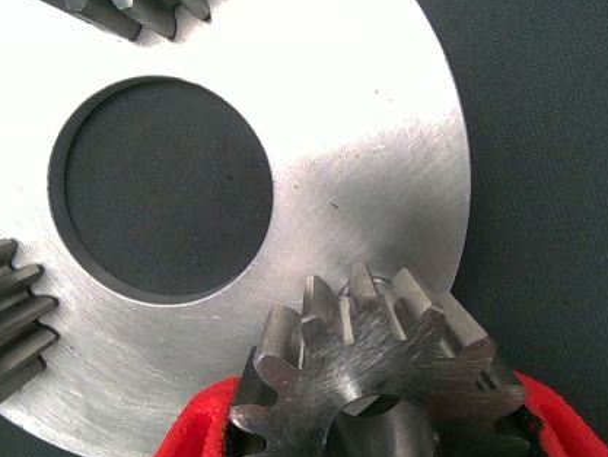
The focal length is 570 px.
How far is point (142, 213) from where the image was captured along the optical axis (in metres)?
0.131

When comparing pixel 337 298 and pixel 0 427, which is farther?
pixel 0 427

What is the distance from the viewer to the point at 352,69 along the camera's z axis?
11.9 centimetres

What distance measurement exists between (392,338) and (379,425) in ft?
0.071

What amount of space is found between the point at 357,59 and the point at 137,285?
7.2 centimetres

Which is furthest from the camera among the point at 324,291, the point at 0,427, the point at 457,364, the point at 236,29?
the point at 0,427

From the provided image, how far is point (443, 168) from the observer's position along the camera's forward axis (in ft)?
0.398

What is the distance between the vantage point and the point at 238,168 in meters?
0.128

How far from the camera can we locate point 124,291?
13.1cm

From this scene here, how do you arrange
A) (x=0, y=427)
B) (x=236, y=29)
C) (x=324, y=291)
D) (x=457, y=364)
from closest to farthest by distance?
1. (x=457, y=364)
2. (x=324, y=291)
3. (x=236, y=29)
4. (x=0, y=427)

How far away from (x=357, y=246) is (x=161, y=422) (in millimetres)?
63

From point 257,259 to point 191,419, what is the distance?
0.053 m

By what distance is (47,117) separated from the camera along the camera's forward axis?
124 millimetres

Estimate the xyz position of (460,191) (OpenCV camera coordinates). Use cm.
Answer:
(3.4, -0.8, 12.2)

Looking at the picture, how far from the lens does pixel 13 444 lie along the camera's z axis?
0.462 ft

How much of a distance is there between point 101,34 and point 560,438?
11.4cm

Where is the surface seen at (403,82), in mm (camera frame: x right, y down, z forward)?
(21, -30, 119)

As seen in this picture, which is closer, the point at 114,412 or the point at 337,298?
the point at 337,298

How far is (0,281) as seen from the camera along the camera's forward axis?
119mm

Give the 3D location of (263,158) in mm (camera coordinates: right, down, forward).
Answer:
(-9, -15, 127)

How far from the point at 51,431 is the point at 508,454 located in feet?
0.361

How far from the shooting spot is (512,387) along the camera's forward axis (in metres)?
0.072

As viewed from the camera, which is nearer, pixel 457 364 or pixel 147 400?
pixel 457 364
